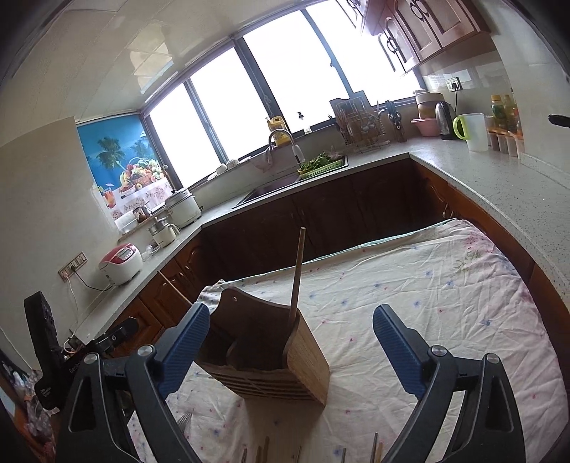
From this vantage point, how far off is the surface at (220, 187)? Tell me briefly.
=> About 194 centimetres.
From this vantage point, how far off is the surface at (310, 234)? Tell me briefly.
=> About 136 centimetres.
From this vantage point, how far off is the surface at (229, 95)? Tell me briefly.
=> About 165 centimetres.
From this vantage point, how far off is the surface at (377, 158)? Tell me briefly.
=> About 107 centimetres.
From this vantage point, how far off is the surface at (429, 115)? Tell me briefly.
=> About 99 centimetres.
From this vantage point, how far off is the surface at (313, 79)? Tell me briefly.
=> About 144 centimetres.
